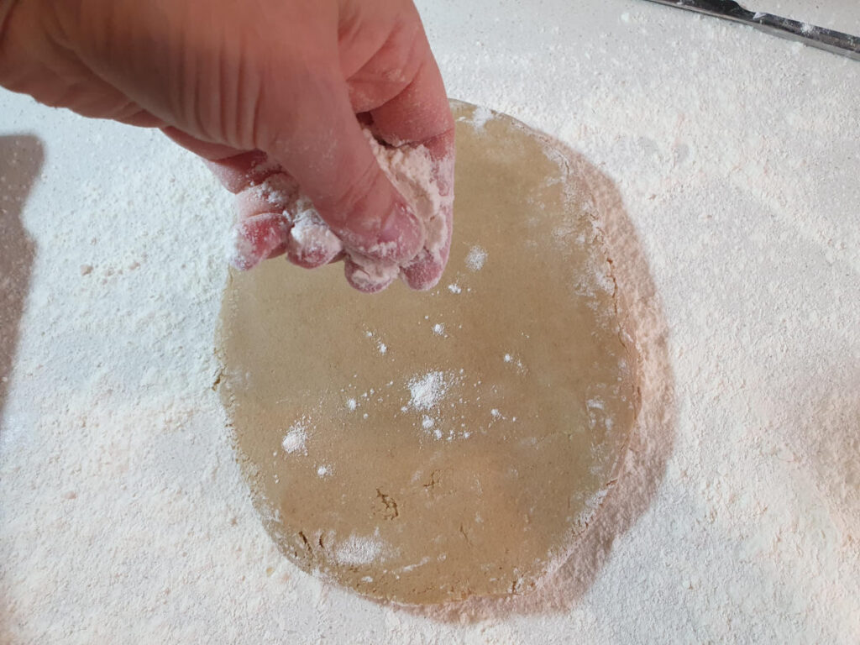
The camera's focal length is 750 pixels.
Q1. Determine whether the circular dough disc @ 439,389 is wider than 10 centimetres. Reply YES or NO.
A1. YES.

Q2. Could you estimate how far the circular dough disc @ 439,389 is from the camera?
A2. 31.6 centimetres.

